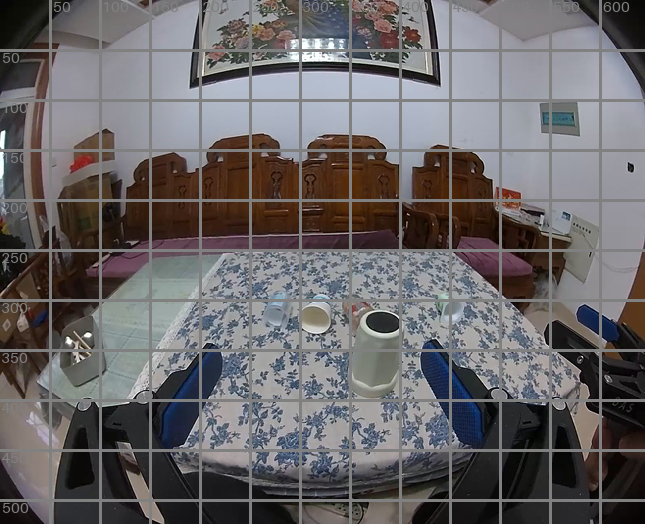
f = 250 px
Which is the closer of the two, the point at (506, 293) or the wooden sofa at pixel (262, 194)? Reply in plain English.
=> The point at (506, 293) is nearer.
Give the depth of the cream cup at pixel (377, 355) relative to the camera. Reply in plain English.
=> Close to 34.5 centimeters.
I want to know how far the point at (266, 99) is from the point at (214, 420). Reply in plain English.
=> That's roughly 176.0 centimeters.
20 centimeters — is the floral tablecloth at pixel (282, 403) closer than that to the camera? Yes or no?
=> No.
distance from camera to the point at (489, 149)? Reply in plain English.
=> I'd estimate 142.6 centimeters.
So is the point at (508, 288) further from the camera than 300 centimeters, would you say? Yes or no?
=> No.
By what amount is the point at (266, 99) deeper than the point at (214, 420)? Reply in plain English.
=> Approximately 101.7 centimeters.
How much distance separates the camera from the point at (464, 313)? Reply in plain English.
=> It's 59.4 centimeters away.
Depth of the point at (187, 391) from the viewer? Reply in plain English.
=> Roughly 7.6 centimeters from the viewpoint.
